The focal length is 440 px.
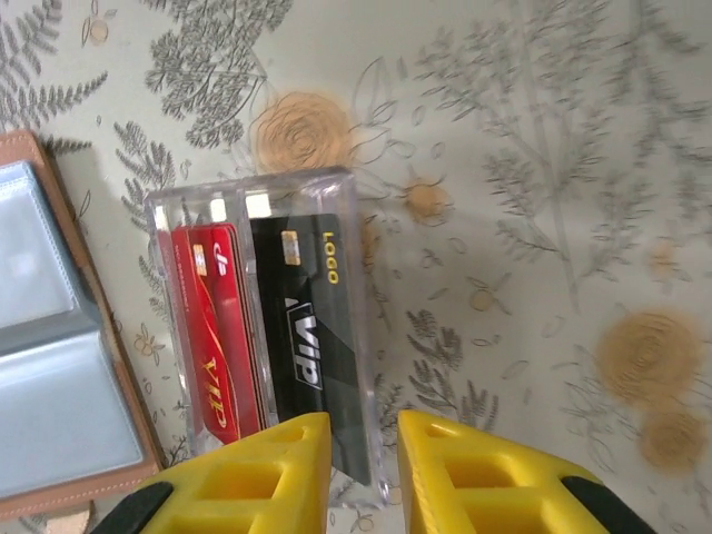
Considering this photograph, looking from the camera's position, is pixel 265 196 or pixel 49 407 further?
pixel 49 407

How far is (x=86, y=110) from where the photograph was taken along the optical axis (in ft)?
0.572

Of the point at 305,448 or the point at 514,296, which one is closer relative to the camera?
the point at 305,448

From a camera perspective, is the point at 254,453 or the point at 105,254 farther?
the point at 105,254

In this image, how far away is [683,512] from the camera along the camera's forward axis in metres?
0.199

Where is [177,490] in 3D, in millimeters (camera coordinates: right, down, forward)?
(-26, 32, 61)

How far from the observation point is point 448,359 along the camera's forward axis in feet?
0.619

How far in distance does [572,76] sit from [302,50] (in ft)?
0.350

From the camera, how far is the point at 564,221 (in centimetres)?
17.8

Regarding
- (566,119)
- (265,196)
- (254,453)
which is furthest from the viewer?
(566,119)

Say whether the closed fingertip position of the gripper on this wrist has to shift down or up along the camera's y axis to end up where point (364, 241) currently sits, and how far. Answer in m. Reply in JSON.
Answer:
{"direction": "up", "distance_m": 0.046}

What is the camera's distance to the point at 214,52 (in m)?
0.170

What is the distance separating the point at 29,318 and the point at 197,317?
75 mm

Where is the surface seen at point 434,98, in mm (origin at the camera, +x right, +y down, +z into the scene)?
(30, -67, 171)

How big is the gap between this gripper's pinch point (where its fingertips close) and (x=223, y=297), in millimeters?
73

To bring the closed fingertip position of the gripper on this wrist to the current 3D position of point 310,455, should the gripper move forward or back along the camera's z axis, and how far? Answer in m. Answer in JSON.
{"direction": "back", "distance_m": 0.023}

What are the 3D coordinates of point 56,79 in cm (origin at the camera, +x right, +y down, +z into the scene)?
(-12.2, -7.5, 17.3)

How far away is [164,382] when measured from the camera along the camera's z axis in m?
0.192

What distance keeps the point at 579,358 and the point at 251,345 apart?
0.140m

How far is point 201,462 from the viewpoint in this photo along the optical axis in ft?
0.228

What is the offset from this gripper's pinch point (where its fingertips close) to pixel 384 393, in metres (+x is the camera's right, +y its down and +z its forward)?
(0.010, 0.020, 0.098)

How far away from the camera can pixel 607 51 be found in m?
0.167

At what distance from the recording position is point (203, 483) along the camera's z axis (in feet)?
0.207

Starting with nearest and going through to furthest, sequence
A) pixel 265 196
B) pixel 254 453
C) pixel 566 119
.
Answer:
1. pixel 254 453
2. pixel 265 196
3. pixel 566 119

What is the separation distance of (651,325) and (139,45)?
0.241 m

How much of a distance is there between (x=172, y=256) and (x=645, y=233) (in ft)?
0.636

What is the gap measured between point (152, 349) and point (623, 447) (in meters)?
0.215
